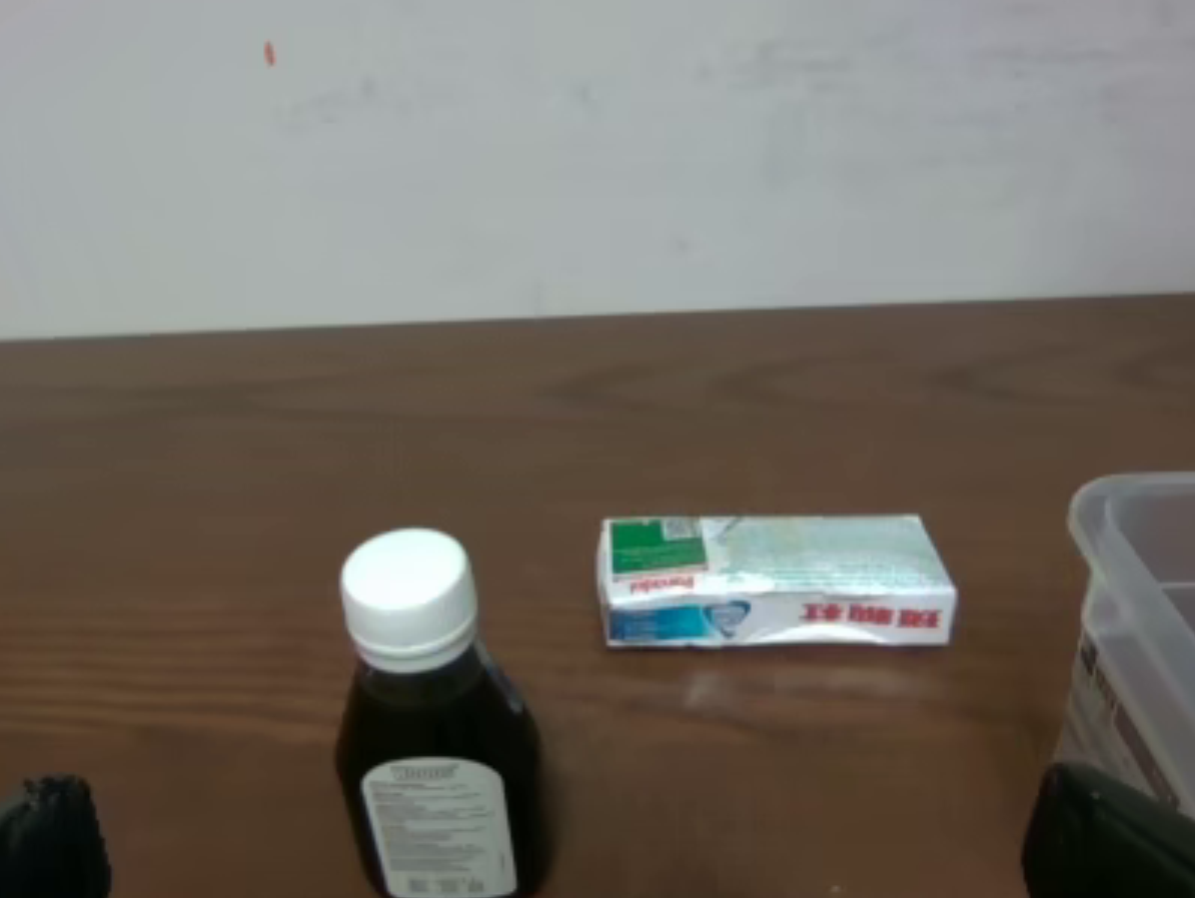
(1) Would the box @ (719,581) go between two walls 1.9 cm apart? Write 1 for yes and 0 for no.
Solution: 0
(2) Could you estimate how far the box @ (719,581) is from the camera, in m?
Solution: I'd estimate 0.335 m.
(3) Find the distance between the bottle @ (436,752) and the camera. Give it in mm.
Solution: Depth: 234 mm.
